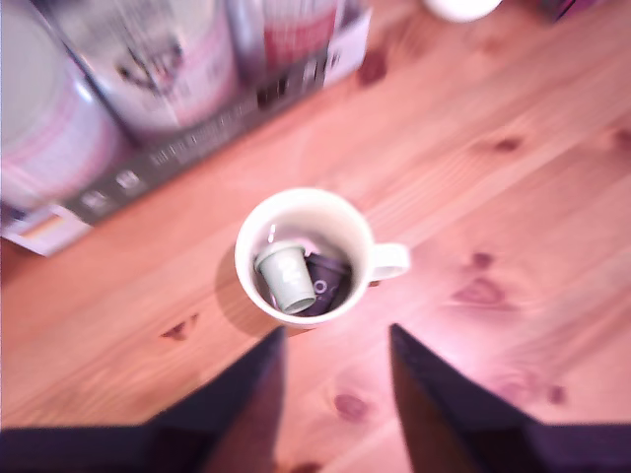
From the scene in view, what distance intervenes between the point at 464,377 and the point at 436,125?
320 mm

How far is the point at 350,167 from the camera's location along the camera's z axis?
1.208 ft

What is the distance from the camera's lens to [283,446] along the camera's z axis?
30.6 cm

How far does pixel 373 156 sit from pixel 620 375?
24.7 centimetres

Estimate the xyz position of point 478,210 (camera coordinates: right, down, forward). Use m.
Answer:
(0.132, -0.022, 0.361)

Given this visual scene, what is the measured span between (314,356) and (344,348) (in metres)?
0.023

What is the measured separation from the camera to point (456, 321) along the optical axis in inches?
13.19

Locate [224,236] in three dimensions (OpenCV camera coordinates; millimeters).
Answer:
(-70, -1, 347)

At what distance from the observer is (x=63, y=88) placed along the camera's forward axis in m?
0.249

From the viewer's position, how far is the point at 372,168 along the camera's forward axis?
0.369 m

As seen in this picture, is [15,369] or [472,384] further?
[15,369]

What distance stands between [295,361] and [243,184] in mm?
144

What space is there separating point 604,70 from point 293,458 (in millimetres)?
420

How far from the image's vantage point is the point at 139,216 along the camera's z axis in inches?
13.75

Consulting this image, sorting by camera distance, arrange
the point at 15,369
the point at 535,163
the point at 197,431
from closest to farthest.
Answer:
1. the point at 197,431
2. the point at 15,369
3. the point at 535,163

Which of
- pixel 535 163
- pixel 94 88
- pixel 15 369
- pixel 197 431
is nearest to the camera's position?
pixel 197 431

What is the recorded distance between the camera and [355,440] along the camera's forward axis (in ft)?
1.014

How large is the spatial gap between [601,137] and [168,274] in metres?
0.376

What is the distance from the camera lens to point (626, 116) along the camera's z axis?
1.283ft

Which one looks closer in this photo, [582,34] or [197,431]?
[197,431]

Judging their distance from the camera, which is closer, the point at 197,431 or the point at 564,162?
the point at 197,431

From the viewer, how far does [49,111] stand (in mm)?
244

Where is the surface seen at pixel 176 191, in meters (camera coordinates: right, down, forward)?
(-0.109, -0.036, 0.356)
